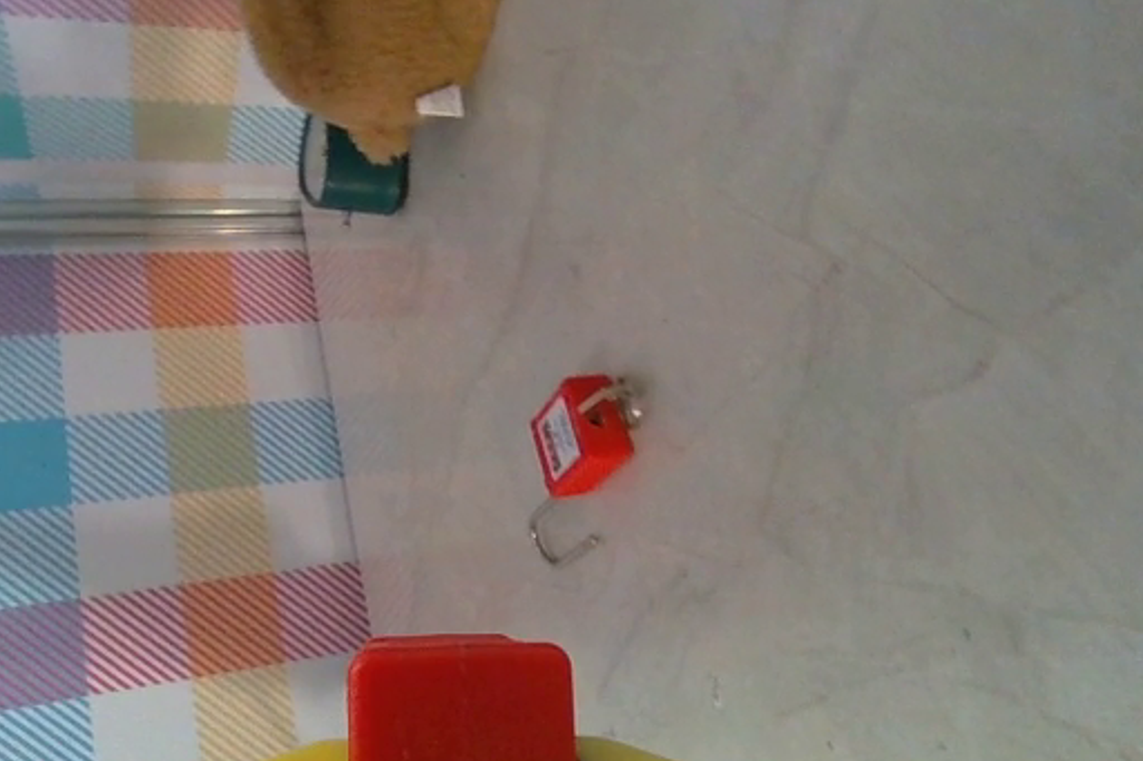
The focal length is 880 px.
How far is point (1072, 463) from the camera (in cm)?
19.1
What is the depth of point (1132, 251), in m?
0.18
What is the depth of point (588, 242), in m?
0.38
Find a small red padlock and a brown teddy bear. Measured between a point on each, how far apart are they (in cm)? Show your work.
Small red padlock: at (581, 431), depth ≈ 35.6 cm
Brown teddy bear: at (369, 10), depth ≈ 42.4 cm
Difference in the image plane ≈ 22.7 cm
Depth difference = 42.4 − 35.6 = 6.8 cm
Total distance = √(difference in the image plane² + depth difference²) = √(22.7² + 6.8²) = 23.7 cm
